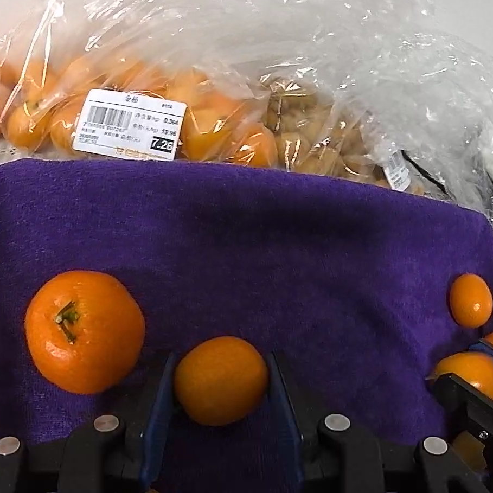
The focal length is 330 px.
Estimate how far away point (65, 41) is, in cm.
14.2
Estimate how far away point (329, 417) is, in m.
0.078
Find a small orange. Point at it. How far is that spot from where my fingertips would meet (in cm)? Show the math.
Where the fingertips would meet: at (220, 361), depth ≈ 13.1 cm
Small orange: at (221, 380), depth ≈ 10.5 cm
Ahead = object depth - fingertip depth = 10.5 - 13.1 = -2.6 cm
Right of the fingertips ≈ 0.0 cm
Down from the fingertips ≈ 0.0 cm
Straight-line distance = √(ahead² + right² + down²) = √((-2.6)² + 0.0² + 0.0²) = 2.6 cm
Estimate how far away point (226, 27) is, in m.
0.172
